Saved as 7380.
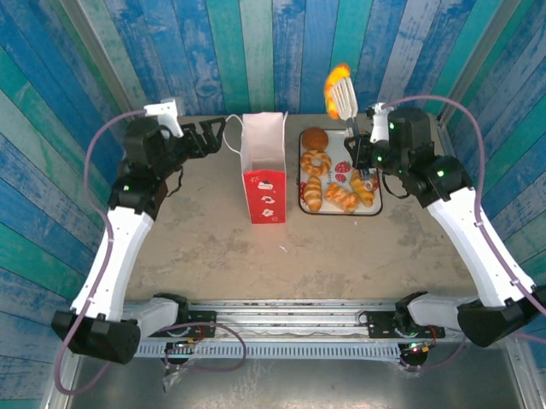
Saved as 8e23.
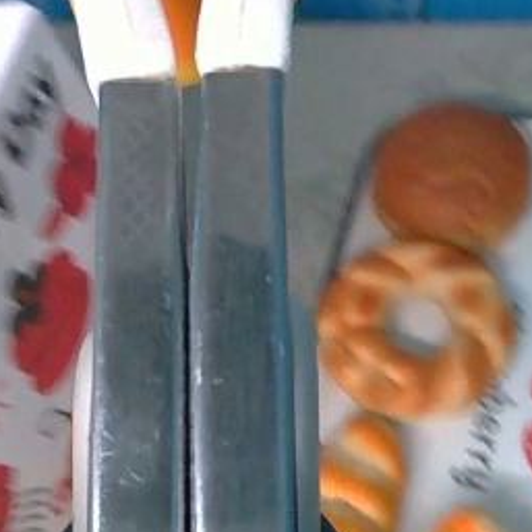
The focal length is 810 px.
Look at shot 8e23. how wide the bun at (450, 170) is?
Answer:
9.0 cm
